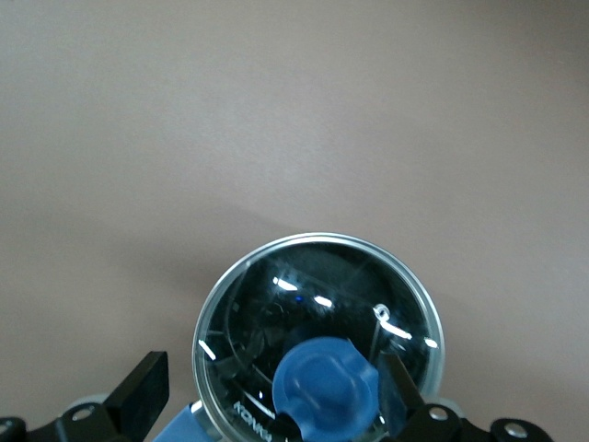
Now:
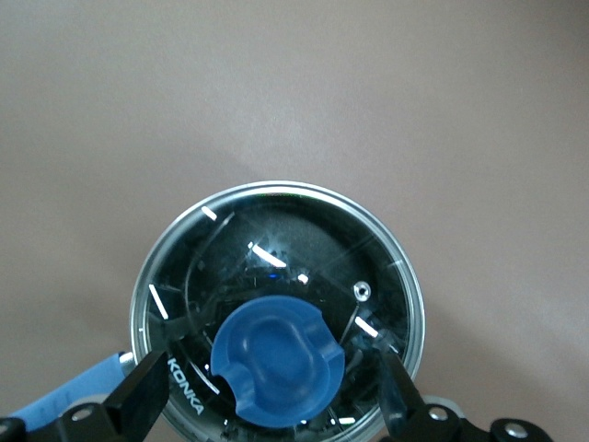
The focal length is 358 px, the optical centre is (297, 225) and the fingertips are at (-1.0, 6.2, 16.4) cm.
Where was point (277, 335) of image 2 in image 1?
[321, 369]
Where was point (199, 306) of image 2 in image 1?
[243, 344]
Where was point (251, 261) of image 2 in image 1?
[282, 295]
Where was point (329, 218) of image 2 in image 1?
[340, 251]
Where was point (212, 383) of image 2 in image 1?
[268, 409]
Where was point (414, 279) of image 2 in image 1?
[424, 289]
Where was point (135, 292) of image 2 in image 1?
[194, 353]
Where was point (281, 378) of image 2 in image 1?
[332, 403]
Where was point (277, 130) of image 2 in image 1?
[275, 176]
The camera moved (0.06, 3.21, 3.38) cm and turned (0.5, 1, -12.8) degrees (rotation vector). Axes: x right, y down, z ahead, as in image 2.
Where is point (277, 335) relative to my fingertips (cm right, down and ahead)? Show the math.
Match in image 1: (321, 369)
Lens distortion: small
Without the rotation = (321, 369) rotated by (-0.5, -1, 12.8) degrees = (282, 374)
Shift in y = 374 − 335 = 39 px
Pixels from centre = 374 − 225 = 149 px
Depth = (focal length × move down − pixels from centre × move ahead) ÷ shift = (358 × 3.21 − 149 × 3.38) ÷ 39 = (1149.18 − 503.62) ÷ 39 = 645.56 ÷ 39 = 16.6 cm
Right of the camera = (x − centre x) × depth ÷ focal length = (277 − 297) × 16.6 ÷ 358 = -0.9 cm
Down from the camera = (y − centre y) × depth ÷ focal length = (335 − 225) × 16.6 ÷ 358 = 5.1 cm
From the fingertips = (right, down, depth) − fingertips = (-0.9, 5.1, 16.6) − (-1.0, 6.2, 16.4) = (0.1, -1.1, 0.2) cm
Between the fingers? maybe
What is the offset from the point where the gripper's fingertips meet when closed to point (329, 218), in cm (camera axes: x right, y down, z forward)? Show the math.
Match in image 1: (340, 251)
Lens distortion: small
Without the rotation = (340, 251) rotated by (-0.5, -1, 12.8) degrees = (327, 262)
Shift in y = 262 − 218 = 44 px
Pixels from centre = 262 − 225 = 37 px
Depth = (focal length × move down − pixels from centre × move ahead) ÷ shift = (358 × 3.21 − 37 × 3.38) ÷ 44 = (1149.18 − 125.06) ÷ 44 = 1024.12 ÷ 44 = 23.3 cm
Right of the camera = (x − centre x) × depth ÷ focal length = (329 − 297) × 23.3 ÷ 358 = 2.1 cm
Down from the camera = (y − centre y) × depth ÷ focal length = (218 − 225) × 23.3 ÷ 358 = -0.5 cm
From the fingertips = (right, down, depth) − fingertips = (2.1, -0.5, 23.3) − (-1.0, 6.2, 16.4) = (3.1, -6.7, 6.9) cm
Between the fingers? no
